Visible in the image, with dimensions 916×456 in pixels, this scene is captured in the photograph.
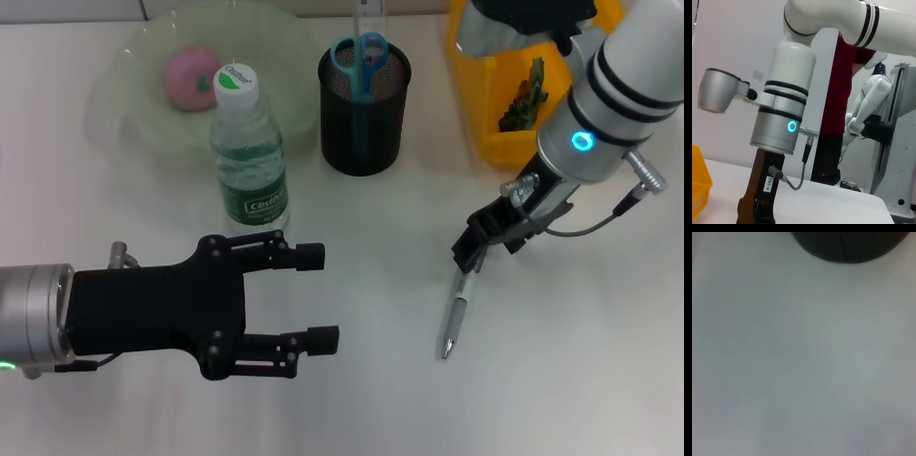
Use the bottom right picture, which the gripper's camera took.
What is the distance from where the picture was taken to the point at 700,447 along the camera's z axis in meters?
0.226

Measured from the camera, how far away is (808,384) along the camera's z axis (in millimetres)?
219

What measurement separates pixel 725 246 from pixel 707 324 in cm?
4.8

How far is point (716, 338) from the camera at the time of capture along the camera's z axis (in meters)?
0.233

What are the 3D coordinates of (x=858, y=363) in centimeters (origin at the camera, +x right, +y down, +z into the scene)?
(3.0, 1.1, 21.5)

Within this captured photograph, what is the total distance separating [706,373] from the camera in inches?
9.10

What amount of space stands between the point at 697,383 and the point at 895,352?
0.113 m

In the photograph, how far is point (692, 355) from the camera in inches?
9.22

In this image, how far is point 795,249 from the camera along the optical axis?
9.07 inches

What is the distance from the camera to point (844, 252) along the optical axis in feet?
0.673

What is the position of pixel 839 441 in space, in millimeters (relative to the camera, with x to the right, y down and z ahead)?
(19, 51, 211)

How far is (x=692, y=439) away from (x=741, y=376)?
44 mm

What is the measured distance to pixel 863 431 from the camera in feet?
0.688

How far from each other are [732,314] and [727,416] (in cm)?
5.8

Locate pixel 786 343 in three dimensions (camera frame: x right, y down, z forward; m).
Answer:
(-0.010, 0.000, 0.224)

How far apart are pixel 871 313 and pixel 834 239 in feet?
0.156

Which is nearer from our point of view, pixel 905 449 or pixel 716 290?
pixel 905 449

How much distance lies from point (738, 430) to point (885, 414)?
81 millimetres

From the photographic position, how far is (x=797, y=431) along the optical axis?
0.216 meters

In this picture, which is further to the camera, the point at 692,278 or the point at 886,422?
the point at 692,278
